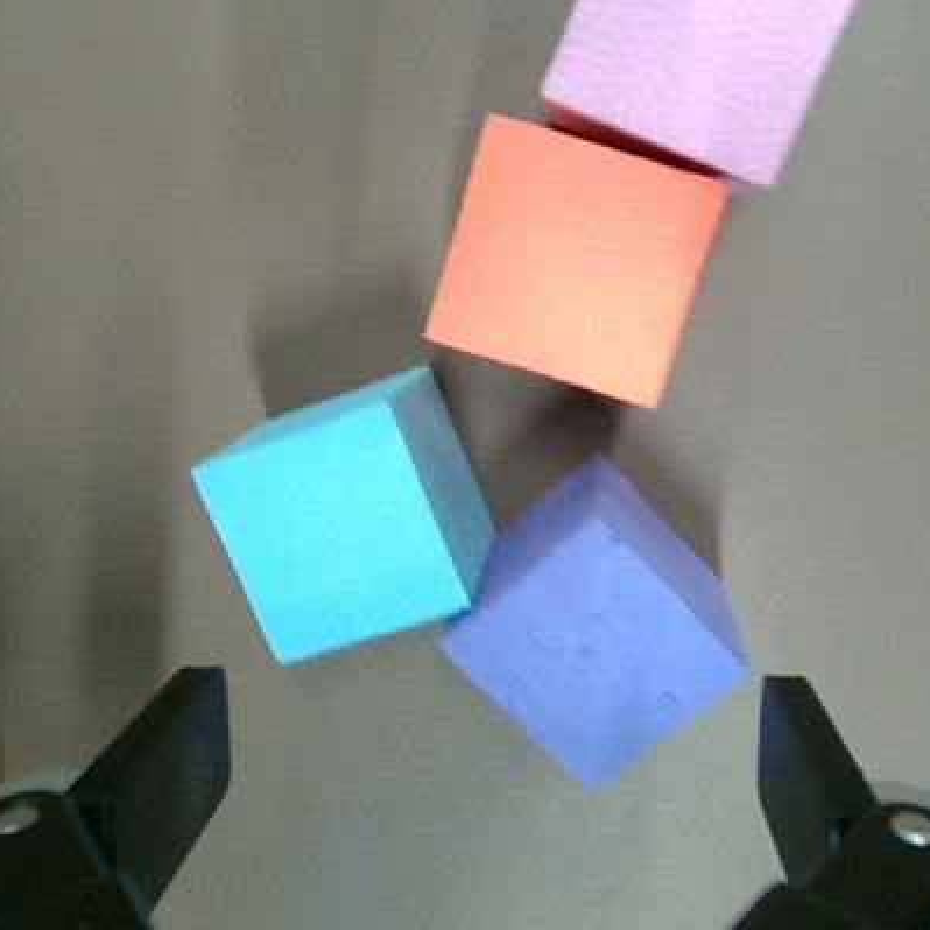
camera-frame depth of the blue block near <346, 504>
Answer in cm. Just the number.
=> 24.3
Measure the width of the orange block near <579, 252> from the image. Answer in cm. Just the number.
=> 6.1
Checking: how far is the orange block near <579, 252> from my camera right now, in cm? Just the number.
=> 22.6
